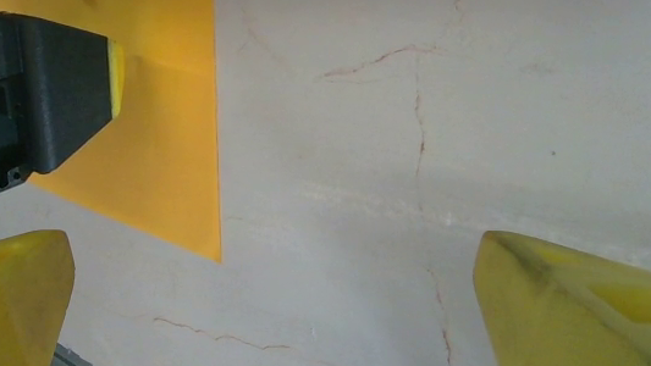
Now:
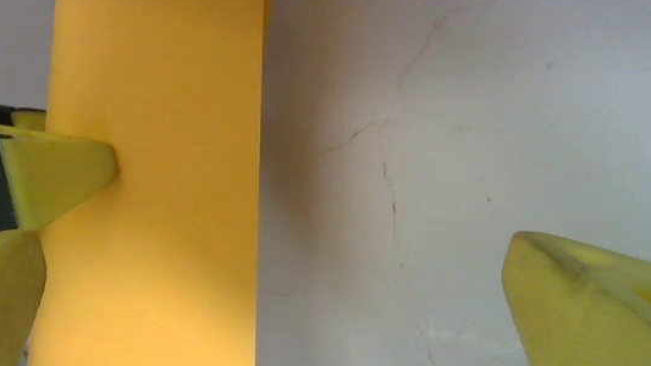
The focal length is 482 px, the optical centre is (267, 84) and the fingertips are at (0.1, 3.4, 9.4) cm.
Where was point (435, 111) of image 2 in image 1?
[504, 44]
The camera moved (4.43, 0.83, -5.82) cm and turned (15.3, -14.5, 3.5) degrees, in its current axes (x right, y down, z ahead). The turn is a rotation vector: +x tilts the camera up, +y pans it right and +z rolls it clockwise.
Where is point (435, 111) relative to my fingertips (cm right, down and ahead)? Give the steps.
Same point in image 1: (504, 44)
Lens distortion: small
Without the rotation = (504, 44) rotated by (-15.3, 14.5, -3.5) degrees = (686, 157)
Parallax in x = 686 - 435 = 251 px
Pixels from centre = 686 - 267 = 419 px
Depth = (focal length · move right - pixels from centre · move ahead) / parallax = (482 · 4.43 - 419 · (-5.82)) / 251 = (2135.26 - (-2438.58)) / 251 = 4573.84 / 251 = 18.2 cm
Right of the camera = (x - centre x) · depth / focal length = (435 - 267) · 18.2 / 482 = 6.3 cm
Down from the camera = (y - centre y) · depth / focal length = (111 - 84) · 18.2 / 482 = 1.0 cm
From the fingertips = (right, down, depth) - fingertips = (6.3, 1.0, 18.2) - (0.1, 3.4, 9.4) = (6.2, -2.4, 8.8) cm
Would closing now pinch that exact spot? no
